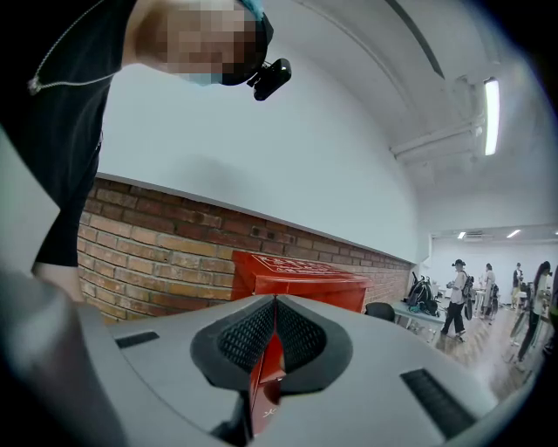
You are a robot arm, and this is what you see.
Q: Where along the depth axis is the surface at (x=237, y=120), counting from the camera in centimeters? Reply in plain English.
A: The image puts the surface at (x=237, y=120) at a depth of 40.7 cm.
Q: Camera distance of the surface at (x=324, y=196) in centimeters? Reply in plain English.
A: Relative to the camera, the surface at (x=324, y=196) sits at a depth of 58.6 cm.
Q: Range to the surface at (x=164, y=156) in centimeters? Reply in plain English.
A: The image puts the surface at (x=164, y=156) at a depth of 29.7 cm.
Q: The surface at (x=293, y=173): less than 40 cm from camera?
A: No.
